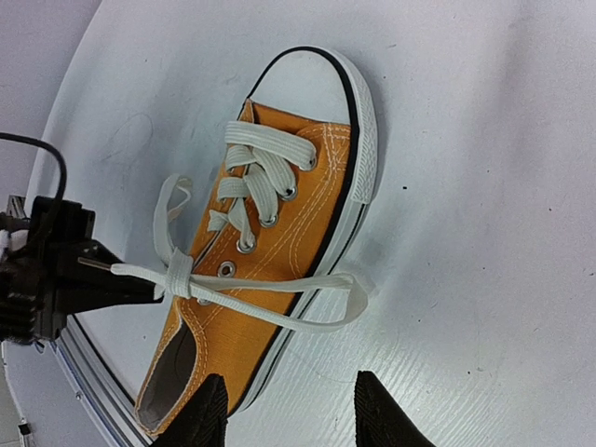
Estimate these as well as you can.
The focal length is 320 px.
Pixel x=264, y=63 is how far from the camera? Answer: ~22.4 centimeters
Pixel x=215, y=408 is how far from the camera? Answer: ~8.0 centimeters
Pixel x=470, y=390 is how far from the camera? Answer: ~13.8 centimeters
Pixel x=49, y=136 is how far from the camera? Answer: ~46.9 centimeters
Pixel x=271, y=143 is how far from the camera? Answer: ~14.5 centimeters
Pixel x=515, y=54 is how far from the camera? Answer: ~13.8 centimeters
